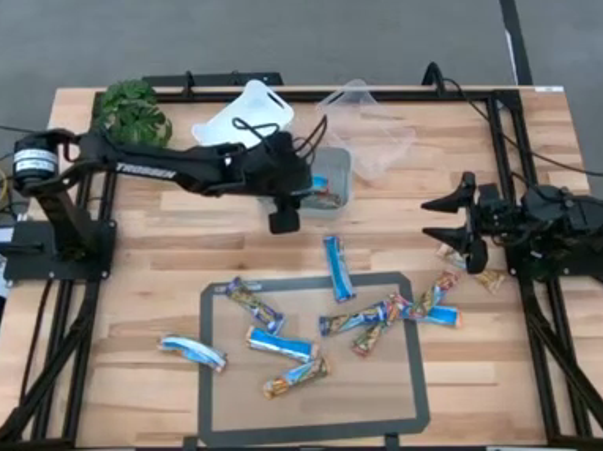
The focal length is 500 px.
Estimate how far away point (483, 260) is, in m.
0.81
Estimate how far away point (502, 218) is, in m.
0.80
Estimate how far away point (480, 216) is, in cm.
85.7
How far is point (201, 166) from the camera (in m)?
0.78
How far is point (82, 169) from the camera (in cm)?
68.9
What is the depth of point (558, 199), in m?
0.79
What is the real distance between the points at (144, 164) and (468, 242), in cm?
53.6
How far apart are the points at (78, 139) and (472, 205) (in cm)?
64.8
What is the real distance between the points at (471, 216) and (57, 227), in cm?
71.8
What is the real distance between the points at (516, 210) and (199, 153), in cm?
54.1
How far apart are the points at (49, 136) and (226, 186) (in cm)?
26.4
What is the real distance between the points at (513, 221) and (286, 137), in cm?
42.3
